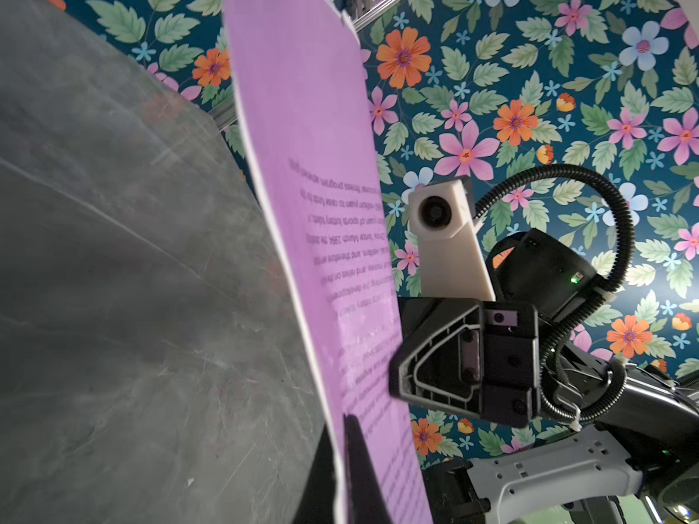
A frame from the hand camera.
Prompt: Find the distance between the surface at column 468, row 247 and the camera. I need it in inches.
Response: ~7.4 inches

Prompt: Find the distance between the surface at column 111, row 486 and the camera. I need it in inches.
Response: ~6.6 inches

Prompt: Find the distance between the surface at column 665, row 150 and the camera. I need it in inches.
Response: ~23.9 inches

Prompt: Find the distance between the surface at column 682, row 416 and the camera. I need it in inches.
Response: ~11.6 inches

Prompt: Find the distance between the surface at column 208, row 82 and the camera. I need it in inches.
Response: ~22.5 inches

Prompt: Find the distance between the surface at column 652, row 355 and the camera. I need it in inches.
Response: ~25.8 inches

